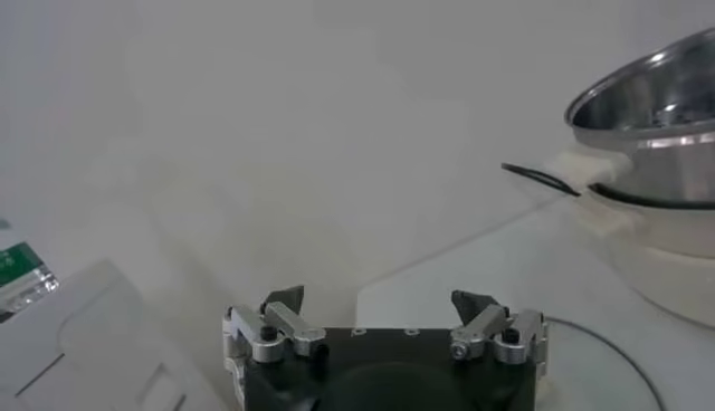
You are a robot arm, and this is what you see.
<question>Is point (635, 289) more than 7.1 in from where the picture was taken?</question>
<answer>Yes.</answer>
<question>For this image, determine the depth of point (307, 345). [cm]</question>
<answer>15.6 cm.</answer>
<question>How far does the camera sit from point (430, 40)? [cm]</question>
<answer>60.3 cm.</answer>
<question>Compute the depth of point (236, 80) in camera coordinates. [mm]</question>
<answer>617 mm.</answer>
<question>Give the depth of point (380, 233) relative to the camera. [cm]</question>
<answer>71.7 cm.</answer>
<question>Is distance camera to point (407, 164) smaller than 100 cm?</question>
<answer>Yes.</answer>
